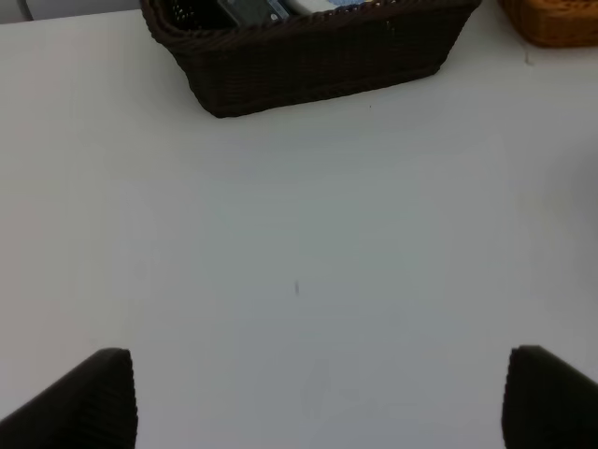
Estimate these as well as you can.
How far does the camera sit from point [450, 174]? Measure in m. 0.505
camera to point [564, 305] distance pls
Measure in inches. 16.8
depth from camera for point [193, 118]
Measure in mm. 542
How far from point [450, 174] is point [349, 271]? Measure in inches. 5.5
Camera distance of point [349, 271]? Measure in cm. 44.4
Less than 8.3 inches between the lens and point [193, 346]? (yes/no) No.
